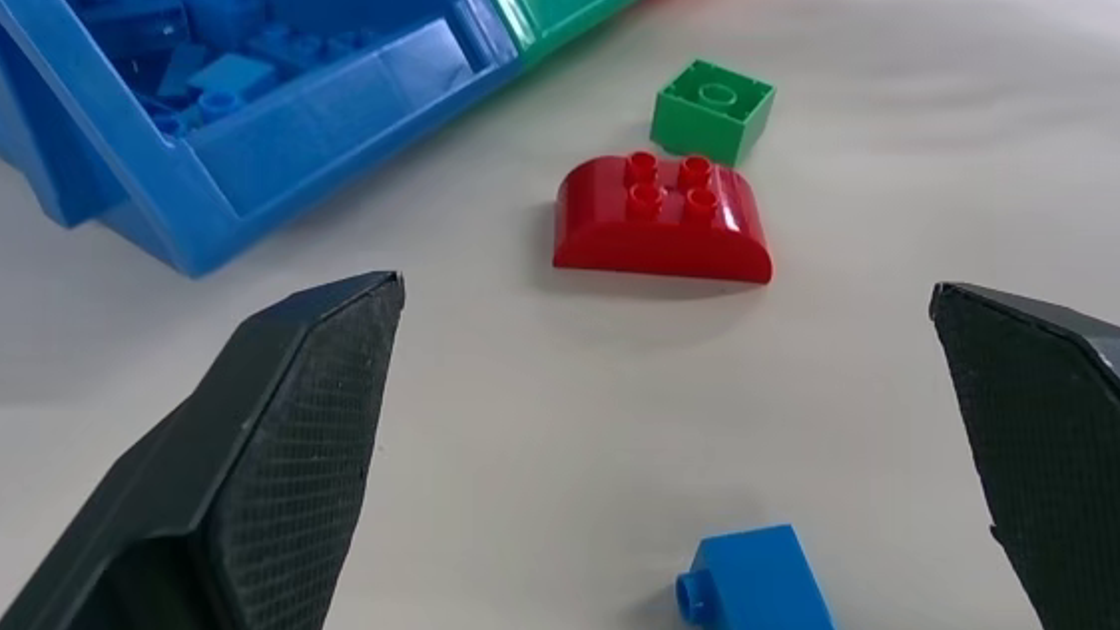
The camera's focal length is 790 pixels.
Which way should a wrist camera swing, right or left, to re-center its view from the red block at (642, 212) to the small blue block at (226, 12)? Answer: left
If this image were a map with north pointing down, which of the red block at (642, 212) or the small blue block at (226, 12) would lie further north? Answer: the red block
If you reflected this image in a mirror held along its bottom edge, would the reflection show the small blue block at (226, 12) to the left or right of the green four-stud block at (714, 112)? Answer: left
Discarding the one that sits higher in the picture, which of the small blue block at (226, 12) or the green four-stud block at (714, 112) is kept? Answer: the green four-stud block
